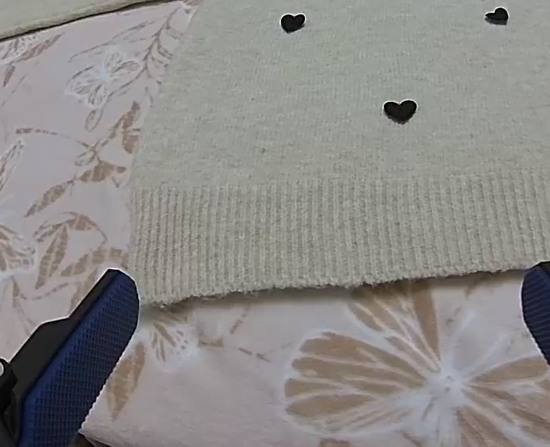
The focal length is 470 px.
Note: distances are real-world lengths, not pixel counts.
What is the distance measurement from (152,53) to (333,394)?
305mm

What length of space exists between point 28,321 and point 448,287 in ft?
0.776

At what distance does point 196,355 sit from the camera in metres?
0.230

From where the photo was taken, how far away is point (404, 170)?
248 millimetres

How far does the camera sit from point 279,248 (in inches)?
9.40

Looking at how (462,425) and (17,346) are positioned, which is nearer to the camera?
(462,425)

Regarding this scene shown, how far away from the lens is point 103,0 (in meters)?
0.439

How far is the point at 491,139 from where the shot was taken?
0.804 ft

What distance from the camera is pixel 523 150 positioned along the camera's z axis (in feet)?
0.773

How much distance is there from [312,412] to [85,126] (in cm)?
25.8

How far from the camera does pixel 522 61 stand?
273 millimetres

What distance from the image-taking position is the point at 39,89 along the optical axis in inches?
14.87

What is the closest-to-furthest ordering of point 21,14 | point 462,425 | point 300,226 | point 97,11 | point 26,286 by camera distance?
point 462,425
point 300,226
point 26,286
point 97,11
point 21,14

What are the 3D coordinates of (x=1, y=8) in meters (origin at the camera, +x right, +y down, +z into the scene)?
(-0.374, -0.260, 0.502)

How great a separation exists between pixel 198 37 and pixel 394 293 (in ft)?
0.826

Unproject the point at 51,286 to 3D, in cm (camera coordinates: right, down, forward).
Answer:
(-13.6, 4.3, 26.5)

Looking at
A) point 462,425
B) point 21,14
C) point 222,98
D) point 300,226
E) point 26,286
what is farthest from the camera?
point 21,14

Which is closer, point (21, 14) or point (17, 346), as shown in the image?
point (17, 346)

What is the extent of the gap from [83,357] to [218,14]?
0.341 metres

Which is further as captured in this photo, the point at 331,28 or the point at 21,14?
the point at 21,14

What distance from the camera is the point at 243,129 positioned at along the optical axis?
0.946 ft

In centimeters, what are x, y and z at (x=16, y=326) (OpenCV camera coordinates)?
(-15.9, 6.9, 25.6)

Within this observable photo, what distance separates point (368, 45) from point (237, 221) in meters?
0.162
